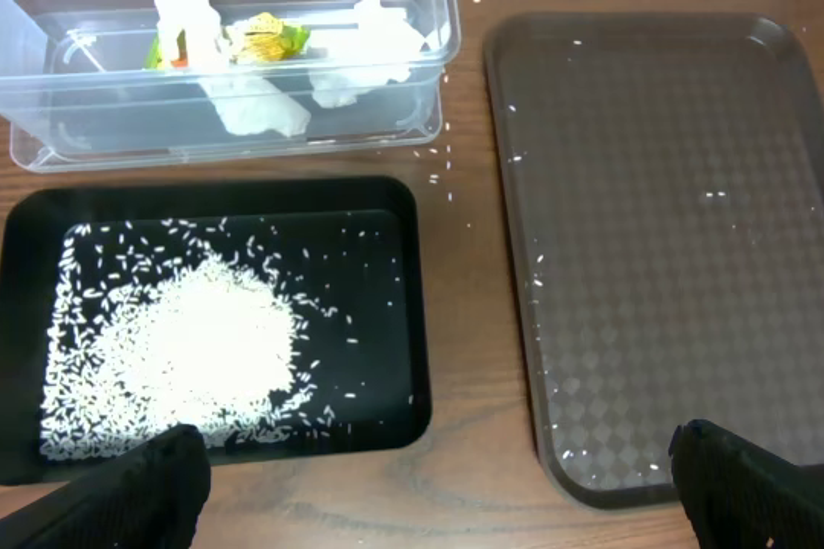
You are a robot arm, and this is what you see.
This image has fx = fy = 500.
Input: For this frame, decide whether the end effector is aligned with the black tray located at x=389, y=214 to within 2 inches.
Output: no
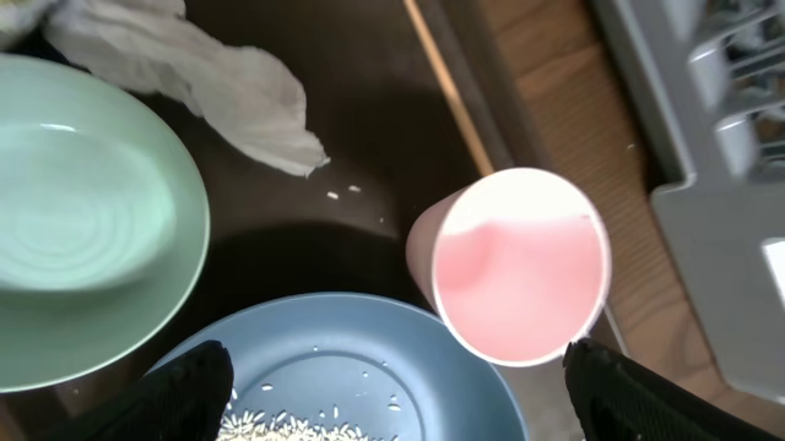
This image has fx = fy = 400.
Input: For this frame, decide whether the end effector is aligned with the pale pink cup located at x=521, y=265 to within 2 inches.
Output: no
